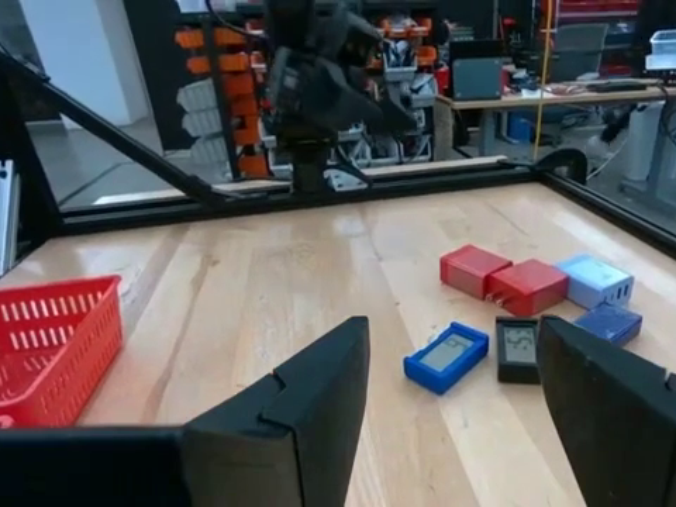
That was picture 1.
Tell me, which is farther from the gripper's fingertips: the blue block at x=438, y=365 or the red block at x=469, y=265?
The red block
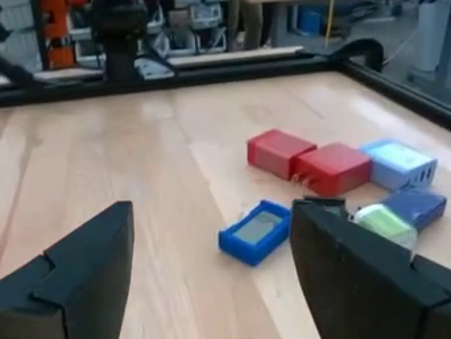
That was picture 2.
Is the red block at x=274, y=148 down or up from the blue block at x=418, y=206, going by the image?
Up
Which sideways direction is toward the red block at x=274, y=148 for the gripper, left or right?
Right
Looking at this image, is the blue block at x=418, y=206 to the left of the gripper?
No
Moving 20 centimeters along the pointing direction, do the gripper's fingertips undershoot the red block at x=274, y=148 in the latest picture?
Yes
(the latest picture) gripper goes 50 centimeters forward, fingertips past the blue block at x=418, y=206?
Yes
